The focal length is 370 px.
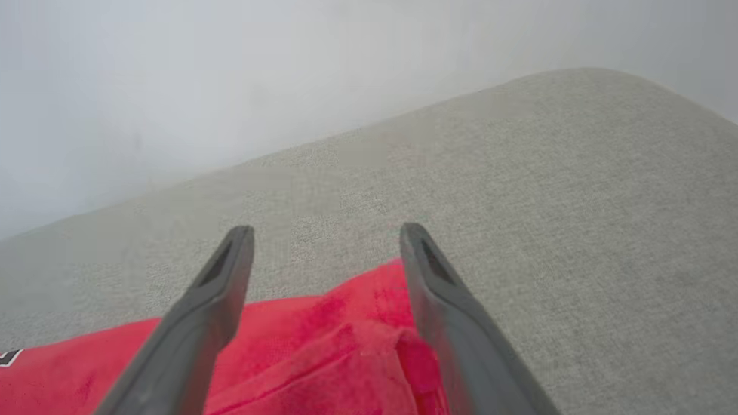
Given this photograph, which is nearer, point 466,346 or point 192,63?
point 466,346

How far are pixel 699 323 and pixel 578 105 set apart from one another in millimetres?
158

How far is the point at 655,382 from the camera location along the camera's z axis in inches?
5.36

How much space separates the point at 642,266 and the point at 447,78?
1.228 feet

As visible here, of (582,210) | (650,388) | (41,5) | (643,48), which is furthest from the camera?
(643,48)

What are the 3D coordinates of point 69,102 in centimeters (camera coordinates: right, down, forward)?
(-36.7, -12.8, 40.9)

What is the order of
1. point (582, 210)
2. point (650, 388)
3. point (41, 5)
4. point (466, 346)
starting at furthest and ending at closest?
point (41, 5)
point (582, 210)
point (650, 388)
point (466, 346)

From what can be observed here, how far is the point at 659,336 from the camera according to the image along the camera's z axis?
147 mm

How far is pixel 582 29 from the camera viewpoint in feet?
1.56

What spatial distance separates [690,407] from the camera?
0.13m

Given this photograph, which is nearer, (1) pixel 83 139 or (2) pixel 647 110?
(2) pixel 647 110

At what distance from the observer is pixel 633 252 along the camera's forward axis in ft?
0.57

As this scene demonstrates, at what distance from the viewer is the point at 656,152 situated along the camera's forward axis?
21.7 centimetres

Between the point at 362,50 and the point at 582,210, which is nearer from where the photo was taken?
the point at 582,210

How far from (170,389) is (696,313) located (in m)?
0.18

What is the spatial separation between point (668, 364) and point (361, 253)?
13.0cm

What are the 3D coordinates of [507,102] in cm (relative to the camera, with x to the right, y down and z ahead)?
(9.8, -7.6, 27.2)

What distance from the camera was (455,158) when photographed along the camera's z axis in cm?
24.0

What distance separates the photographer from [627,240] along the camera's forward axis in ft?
0.58

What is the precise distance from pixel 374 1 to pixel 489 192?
0.985 feet

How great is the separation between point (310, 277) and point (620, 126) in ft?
0.69

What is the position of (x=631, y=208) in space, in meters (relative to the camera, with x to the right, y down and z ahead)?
(0.128, 0.000, 0.190)

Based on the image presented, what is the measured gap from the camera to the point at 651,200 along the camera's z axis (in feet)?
0.63
